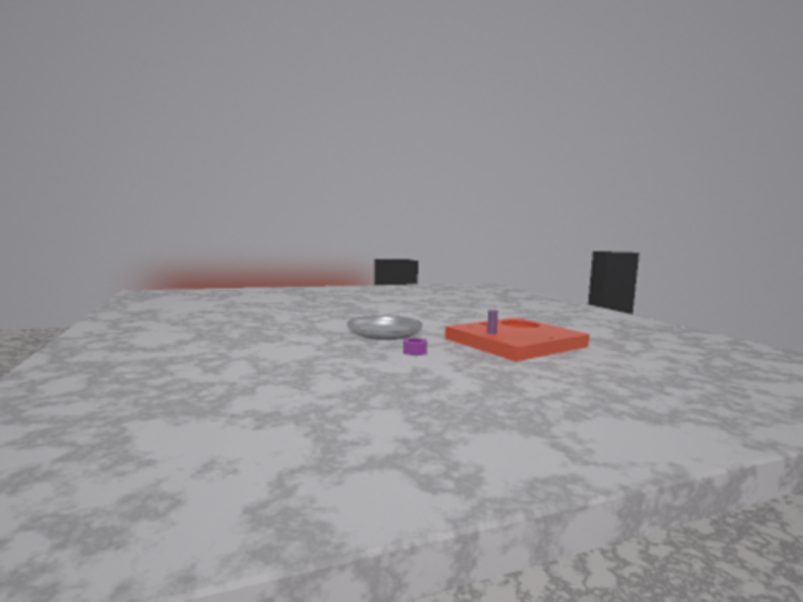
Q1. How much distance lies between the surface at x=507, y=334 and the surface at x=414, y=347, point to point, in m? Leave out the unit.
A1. 0.11

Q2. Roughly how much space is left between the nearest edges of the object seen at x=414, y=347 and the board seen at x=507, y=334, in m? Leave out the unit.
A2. 0.05

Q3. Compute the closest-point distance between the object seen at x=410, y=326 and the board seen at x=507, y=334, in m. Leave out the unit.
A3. 0.03

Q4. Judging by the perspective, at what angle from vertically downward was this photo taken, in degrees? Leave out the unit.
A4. 81

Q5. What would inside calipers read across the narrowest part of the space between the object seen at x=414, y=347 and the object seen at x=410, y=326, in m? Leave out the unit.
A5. 0.03

